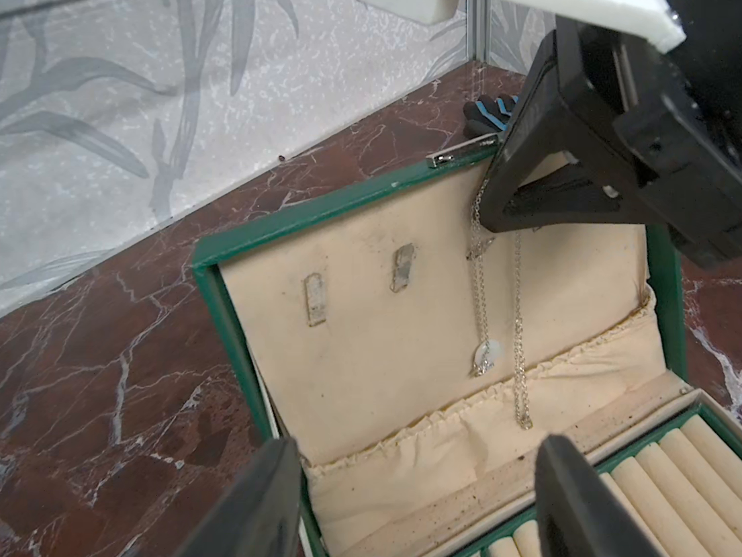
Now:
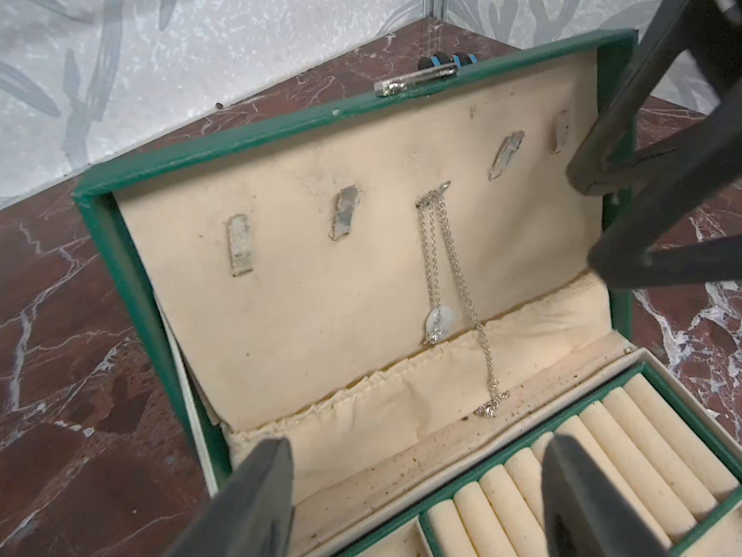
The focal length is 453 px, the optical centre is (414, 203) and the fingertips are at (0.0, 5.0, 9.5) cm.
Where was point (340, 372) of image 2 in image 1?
[402, 412]
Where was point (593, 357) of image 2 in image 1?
[647, 398]
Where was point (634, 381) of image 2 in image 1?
[692, 422]
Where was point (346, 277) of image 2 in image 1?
[405, 324]
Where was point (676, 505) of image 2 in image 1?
[740, 551]
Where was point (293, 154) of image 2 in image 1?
[359, 219]
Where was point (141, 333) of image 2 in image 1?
[234, 379]
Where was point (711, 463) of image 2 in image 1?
out of view
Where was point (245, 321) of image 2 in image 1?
[320, 366]
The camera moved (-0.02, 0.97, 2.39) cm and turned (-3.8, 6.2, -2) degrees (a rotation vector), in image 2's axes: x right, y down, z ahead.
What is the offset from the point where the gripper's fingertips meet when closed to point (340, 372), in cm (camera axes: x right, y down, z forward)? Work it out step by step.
Same point in image 1: (402, 412)
Lens distortion: small
Corrected for the turn = (402, 412) rotated by (3.8, -6.2, 2) degrees = (347, 377)
Parallax in x = 347 − 340 = 7 px, too small to triangulate
Depth ≈ 20.8 cm
Right of the camera ≈ -3.4 cm
Down from the camera ≈ 7.3 cm
From the fingertips = (right, down, depth) − fingertips = (-3.4, 7.3, 20.8) − (0.0, 5.0, 9.5) = (-3.4, 2.3, 11.3) cm
Between the fingers? no
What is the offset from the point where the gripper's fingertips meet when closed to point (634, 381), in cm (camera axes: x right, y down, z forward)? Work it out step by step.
Same point in image 1: (692, 422)
Lens distortion: small
Corrected for the turn = (692, 422) rotated by (3.8, -6.2, 2) degrees = (615, 383)
Parallax in x = 615 − 634 = -19 px
Pixels from centre = 615 − 414 = 201 px
Depth = (focal length × move right − pixels from centre × move ahead) ÷ parallax = (453 × (-0.02) − 201 × 2.39) ÷ (-19) = (-9.06 − 480.39) ÷ (-19) = -489.45 ÷ (-19) = 25.8 cm
Right of the camera ≈ 12.5 cm
Down from the camera ≈ 9.4 cm
From the fingertips = (right, down, depth) − fingertips = (12.5, 9.4, 25.8) − (0.0, 5.0, 9.5) = (12.5, 4.4, 16.3) cm
Between the fingers? no
